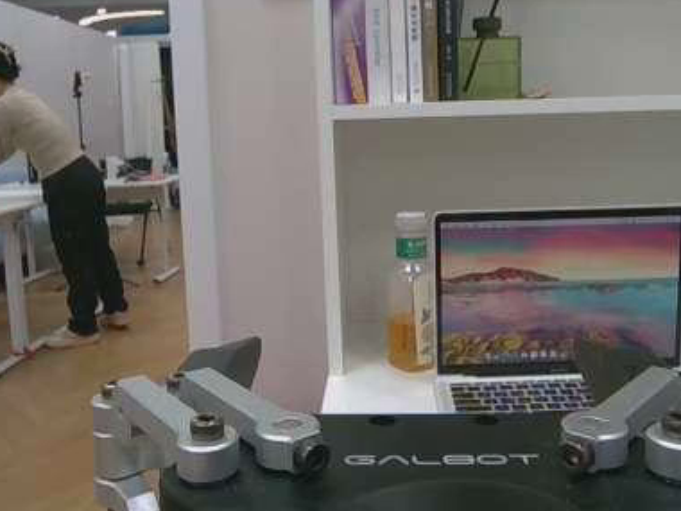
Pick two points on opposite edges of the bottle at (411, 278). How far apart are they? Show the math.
Physical span ≈ 20.2 cm
Opposite edges: (411, 212), (411, 370)
Span in pixels = 370 - 212 = 158 px
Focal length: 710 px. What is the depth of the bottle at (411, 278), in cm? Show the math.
Depth = focal length · physical span / span in pixels = 710 · 20.2 / 158 = 90.8 cm
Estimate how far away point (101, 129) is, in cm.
563.6
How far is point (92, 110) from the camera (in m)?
5.572
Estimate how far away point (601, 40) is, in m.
1.095
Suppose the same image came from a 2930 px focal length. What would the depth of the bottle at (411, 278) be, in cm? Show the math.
Depth = focal length · physical span / span in pixels = 2930 · 20.2 / 158 = 374.6 cm
